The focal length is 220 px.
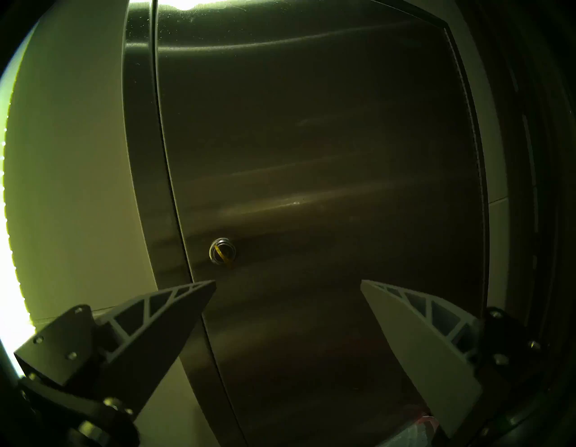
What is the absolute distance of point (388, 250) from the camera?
221 millimetres

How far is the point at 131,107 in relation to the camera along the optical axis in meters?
0.135

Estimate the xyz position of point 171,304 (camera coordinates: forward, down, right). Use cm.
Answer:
(8.1, 3.1, -4.5)

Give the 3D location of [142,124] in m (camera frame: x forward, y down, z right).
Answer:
(0.139, -0.070, -0.102)

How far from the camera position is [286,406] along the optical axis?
0.193 metres

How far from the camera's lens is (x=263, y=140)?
6.65 inches

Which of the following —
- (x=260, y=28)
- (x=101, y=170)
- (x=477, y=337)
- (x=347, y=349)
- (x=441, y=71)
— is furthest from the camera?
(x=441, y=71)

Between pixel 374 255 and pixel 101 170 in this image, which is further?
pixel 374 255

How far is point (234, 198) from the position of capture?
0.164 meters

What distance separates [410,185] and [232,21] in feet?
0.760

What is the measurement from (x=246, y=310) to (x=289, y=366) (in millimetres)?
72

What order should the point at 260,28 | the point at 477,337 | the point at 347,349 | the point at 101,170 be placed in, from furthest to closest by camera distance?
the point at 347,349 → the point at 260,28 → the point at 101,170 → the point at 477,337

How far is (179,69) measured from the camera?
5.66 inches

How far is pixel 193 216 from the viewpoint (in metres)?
0.155

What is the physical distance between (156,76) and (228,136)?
70mm

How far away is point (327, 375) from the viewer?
0.206 m

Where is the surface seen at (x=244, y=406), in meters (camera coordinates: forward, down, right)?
(0.177, 0.166, -0.039)

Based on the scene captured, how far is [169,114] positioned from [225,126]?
0.041 meters

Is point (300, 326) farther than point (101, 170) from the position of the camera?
Yes

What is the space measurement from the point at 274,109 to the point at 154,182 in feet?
0.353

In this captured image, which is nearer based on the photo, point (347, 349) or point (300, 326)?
point (300, 326)

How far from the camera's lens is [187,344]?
0.519ft

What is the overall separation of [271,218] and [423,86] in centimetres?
24.5
